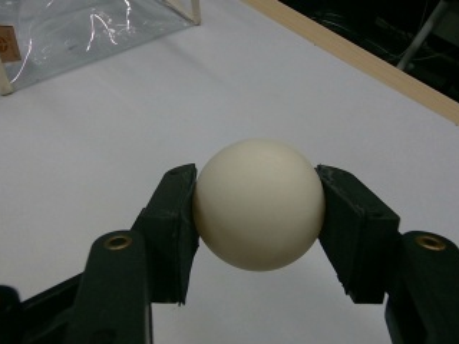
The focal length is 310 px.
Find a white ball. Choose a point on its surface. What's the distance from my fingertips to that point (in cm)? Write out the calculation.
Where the fingertips would meet: pixel (254, 195), depth ~ 11.2 cm
White ball: pixel (258, 204), depth ~ 7.5 cm
Forward = object depth - fingertip depth = 7.5 - 11.2 = -3.7 cm
Right of the fingertips ~ -0.2 cm
Down from the fingertips ~ -0.1 cm
Straight-line distance = sqrt(forward**2 + right**2 + down**2) = sqrt((-3.7)**2 + (-0.2)**2 + (-0.1)**2) = 3.7 cm
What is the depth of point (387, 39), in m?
1.686
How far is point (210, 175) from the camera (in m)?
0.083
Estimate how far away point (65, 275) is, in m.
0.203
